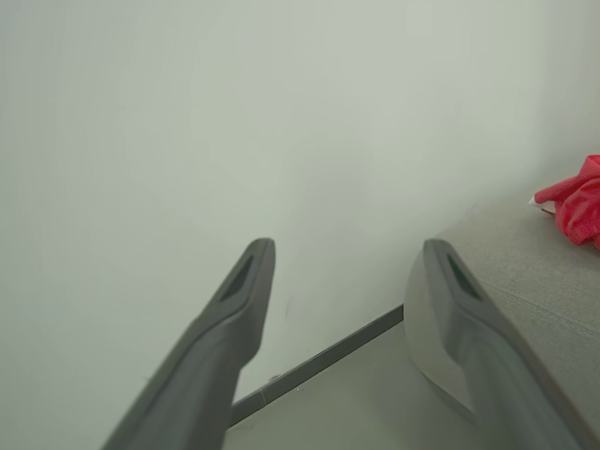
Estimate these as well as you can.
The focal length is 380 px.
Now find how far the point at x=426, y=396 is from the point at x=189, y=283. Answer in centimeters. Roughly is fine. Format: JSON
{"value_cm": 53}
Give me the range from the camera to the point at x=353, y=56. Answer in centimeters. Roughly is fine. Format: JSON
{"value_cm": 71}
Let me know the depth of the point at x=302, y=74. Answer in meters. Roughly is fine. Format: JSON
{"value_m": 0.68}
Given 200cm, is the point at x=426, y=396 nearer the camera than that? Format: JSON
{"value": true}
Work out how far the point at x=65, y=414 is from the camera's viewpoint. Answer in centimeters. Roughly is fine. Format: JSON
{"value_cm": 67}
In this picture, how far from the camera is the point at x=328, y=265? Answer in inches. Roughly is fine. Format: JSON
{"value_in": 32}
